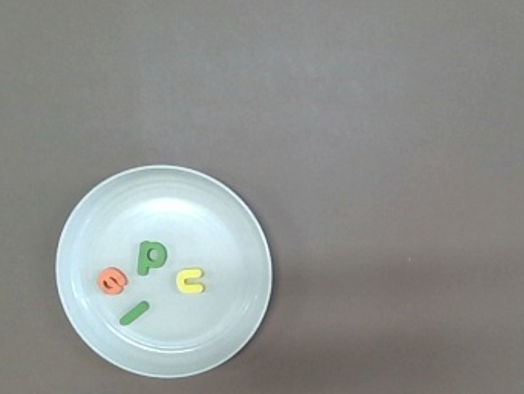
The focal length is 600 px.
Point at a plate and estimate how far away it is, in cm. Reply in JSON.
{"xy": [163, 258], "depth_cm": 55.9}
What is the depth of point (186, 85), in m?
0.543
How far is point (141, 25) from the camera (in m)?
0.535
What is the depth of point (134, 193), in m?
0.551
